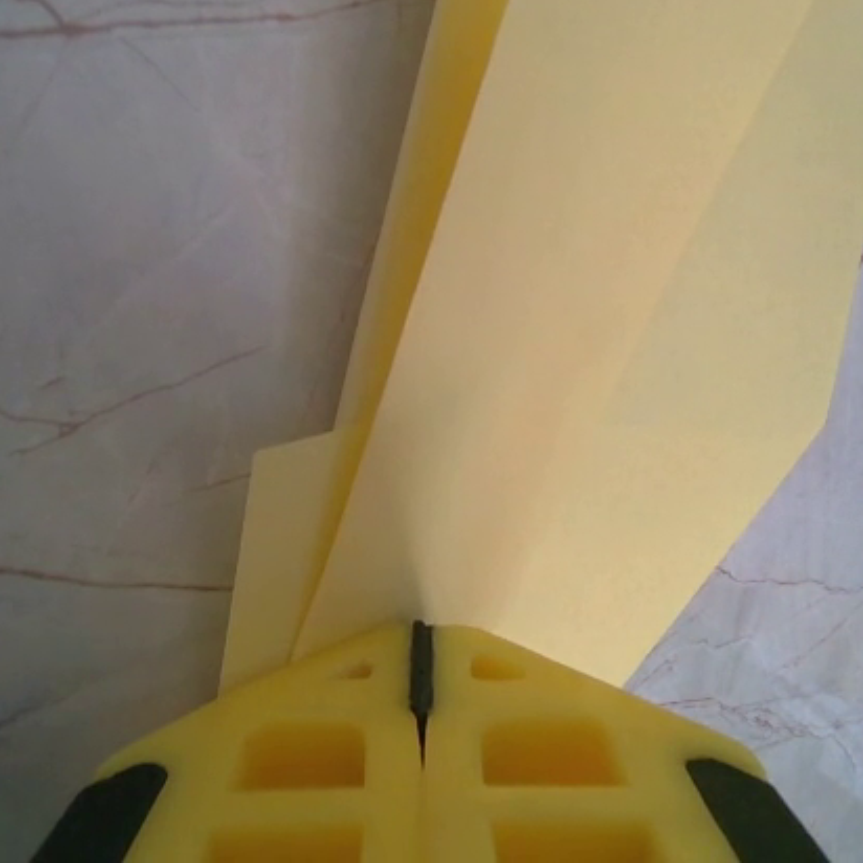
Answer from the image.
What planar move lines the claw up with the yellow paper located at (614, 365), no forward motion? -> Right: 2.3 centimeters, up: 2.9 centimeters
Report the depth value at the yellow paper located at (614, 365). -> ~9.8 centimeters
